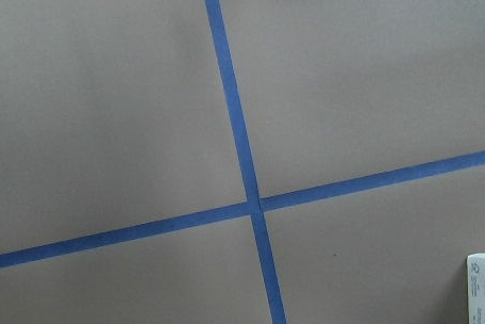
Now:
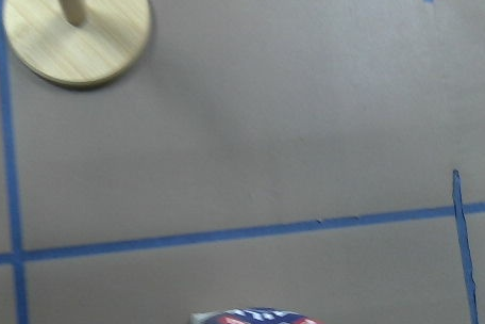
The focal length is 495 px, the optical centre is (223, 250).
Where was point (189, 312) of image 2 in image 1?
[465, 254]
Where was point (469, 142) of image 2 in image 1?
out of view
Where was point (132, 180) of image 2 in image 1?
[379, 97]
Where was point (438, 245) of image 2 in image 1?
out of view
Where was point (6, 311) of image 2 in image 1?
[251, 270]
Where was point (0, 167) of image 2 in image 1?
[221, 100]
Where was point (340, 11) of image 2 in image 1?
out of view
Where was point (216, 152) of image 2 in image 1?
[480, 49]
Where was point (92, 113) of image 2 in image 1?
[321, 18]
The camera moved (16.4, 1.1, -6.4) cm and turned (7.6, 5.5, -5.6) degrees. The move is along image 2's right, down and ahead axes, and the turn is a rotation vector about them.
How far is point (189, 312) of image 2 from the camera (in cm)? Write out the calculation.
Match in image 1: (465, 254)
Lens distortion: small
Without the rotation = (465, 254) rotated by (-7.6, -5.5, 5.6) degrees = (407, 339)
Disparity in x = 407 - 189 = 218 px
Pixels from centre = 407 - 223 = 184 px
Depth = (focal length × move right - pixels from centre × move ahead) / disparity = (495 × 16.4 - 184 × (-6.4)) / 218 = (8118 - (-1177.6)) / 218 = 9295.6 / 218 = 42.6 cm
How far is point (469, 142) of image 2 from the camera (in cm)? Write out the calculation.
Match in image 1: out of view, so can't triangulate
Depth by eye ≈ 46.8 cm
